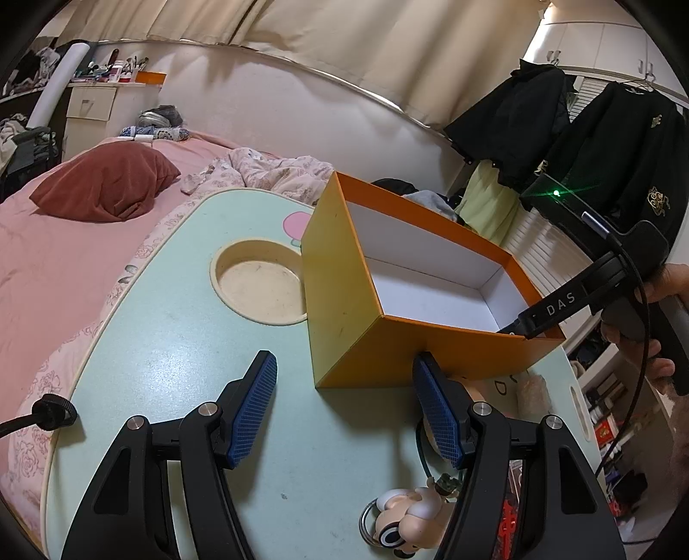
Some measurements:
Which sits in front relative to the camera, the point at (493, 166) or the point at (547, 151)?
point at (547, 151)
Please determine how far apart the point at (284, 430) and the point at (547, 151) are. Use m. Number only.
1.125
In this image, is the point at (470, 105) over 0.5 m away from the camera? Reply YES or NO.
YES
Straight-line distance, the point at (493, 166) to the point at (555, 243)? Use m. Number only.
0.458
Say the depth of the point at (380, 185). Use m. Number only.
1.375
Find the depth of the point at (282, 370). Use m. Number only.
0.137
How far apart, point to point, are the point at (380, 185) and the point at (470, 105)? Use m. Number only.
0.768
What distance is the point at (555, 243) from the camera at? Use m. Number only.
0.769
